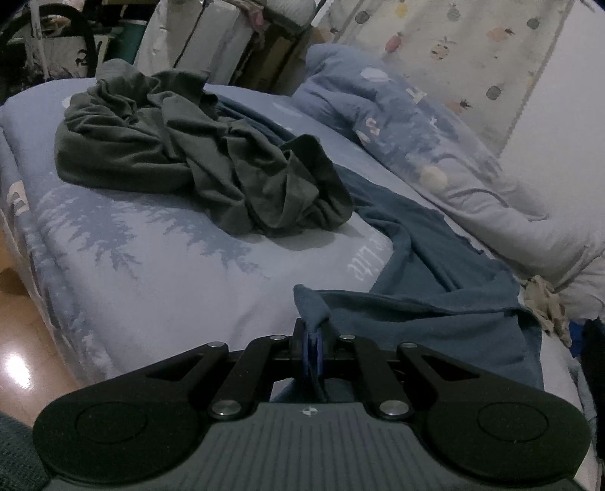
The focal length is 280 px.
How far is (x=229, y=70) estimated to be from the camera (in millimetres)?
922

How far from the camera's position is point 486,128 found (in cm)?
104.4

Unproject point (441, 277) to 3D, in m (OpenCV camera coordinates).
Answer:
(0.154, 0.023, 0.307)

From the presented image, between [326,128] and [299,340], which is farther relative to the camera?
[326,128]

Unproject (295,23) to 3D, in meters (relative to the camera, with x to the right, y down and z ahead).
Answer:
(-0.063, -0.920, 0.815)

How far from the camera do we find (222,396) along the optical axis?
63 millimetres

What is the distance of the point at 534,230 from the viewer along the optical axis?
65.4 cm

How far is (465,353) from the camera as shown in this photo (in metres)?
0.215

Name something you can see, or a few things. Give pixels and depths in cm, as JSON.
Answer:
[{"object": "blue garment", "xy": [435, 272], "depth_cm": 31.4}, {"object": "rumpled duvet", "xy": [435, 144], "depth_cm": 70.8}, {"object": "crumpled grey-green garment", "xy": [197, 162], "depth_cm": 19.3}, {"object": "pale blue bed sheet", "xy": [170, 272], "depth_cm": 15.1}]

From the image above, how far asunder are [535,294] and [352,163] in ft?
2.020

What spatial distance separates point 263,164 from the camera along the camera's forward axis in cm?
22.1

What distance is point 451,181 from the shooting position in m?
0.686

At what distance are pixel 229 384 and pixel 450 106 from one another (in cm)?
142.5

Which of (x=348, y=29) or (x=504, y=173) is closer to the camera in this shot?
(x=504, y=173)

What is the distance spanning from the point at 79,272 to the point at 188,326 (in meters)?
0.072

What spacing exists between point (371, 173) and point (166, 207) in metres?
0.503

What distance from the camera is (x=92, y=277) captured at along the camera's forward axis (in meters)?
0.120

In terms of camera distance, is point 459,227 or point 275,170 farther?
point 459,227
